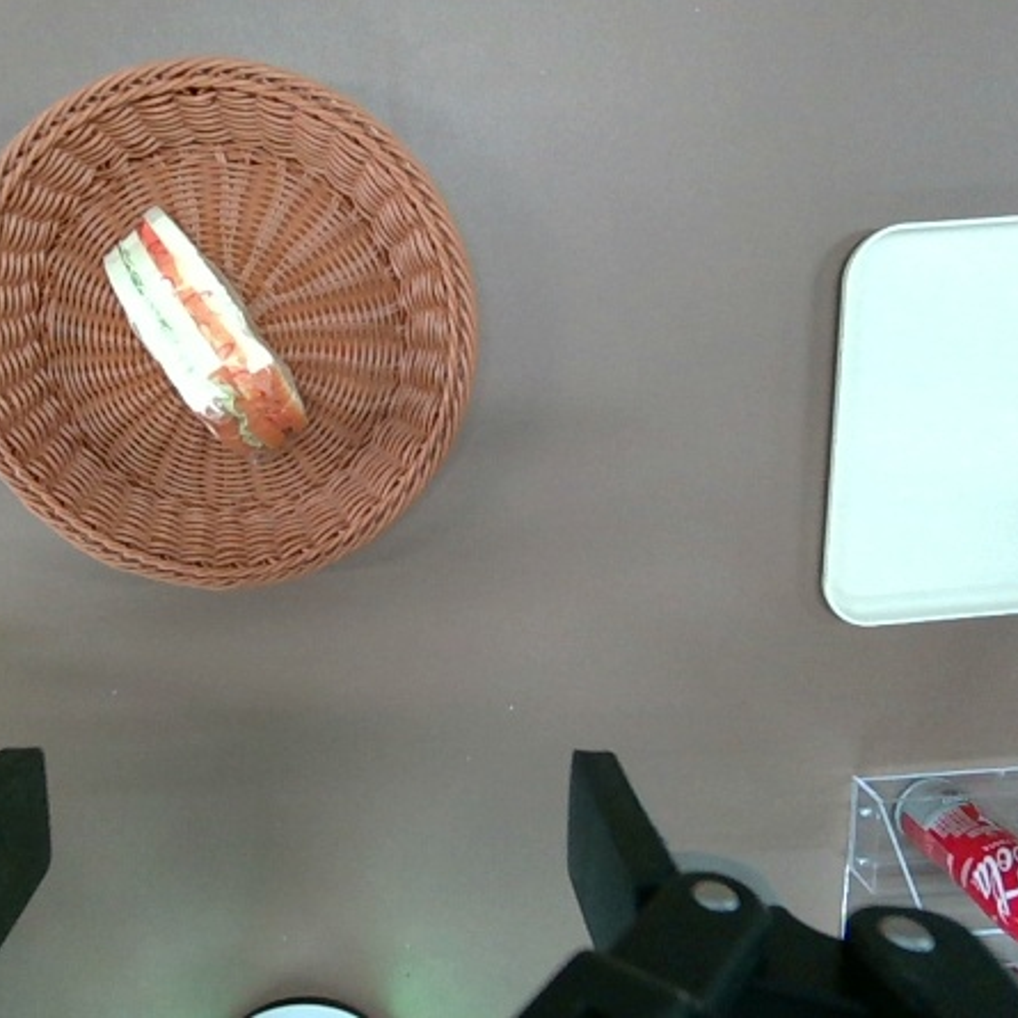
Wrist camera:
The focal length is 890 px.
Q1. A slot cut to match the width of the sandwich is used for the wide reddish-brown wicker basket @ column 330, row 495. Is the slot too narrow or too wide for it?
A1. too narrow

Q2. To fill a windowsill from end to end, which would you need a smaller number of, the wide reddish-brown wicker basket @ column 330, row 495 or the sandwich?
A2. the wide reddish-brown wicker basket

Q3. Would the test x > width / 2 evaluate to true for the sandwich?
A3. no

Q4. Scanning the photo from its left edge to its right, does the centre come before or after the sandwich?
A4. after

